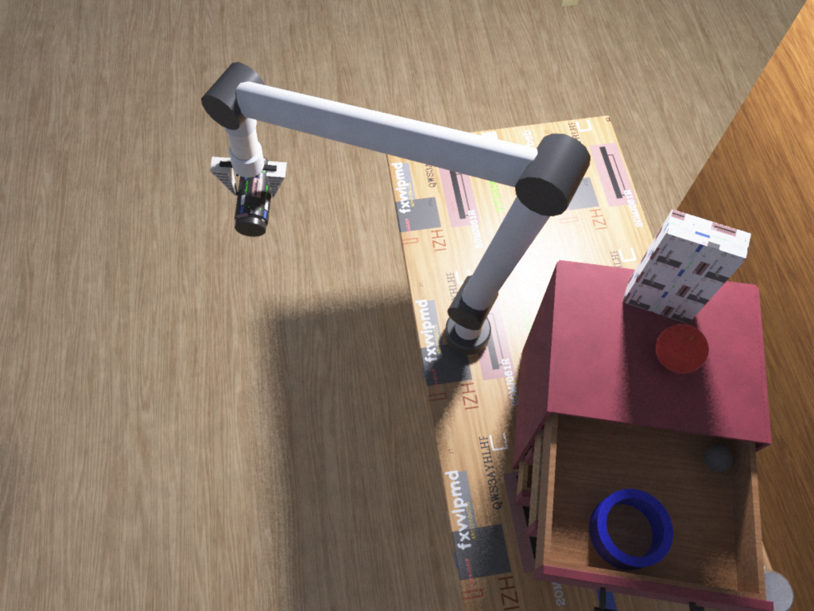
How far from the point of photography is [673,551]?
36.91 inches

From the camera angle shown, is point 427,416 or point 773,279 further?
point 427,416

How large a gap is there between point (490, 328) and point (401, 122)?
1.819ft

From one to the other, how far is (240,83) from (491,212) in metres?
0.666

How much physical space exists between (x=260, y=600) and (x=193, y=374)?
72.5 centimetres

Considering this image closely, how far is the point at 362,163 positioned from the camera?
8.382ft

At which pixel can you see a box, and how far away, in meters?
(686, 266), 0.878 meters

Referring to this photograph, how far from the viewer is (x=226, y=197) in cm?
249.0

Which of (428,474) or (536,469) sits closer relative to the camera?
(536,469)

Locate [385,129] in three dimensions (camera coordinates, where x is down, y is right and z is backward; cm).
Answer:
(-23.8, -3.0, -91.7)

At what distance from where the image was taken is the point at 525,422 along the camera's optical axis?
1154mm

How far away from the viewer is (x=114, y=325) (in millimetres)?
2267

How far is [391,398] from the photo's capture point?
2150 mm

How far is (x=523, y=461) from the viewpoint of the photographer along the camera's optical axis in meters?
1.204

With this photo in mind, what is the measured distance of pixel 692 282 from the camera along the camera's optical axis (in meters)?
0.904

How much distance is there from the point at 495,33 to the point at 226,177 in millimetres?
1961

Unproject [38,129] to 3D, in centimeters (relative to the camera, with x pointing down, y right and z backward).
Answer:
(-68.4, -143.1, -263.5)

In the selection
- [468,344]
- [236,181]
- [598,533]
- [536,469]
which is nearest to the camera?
[598,533]
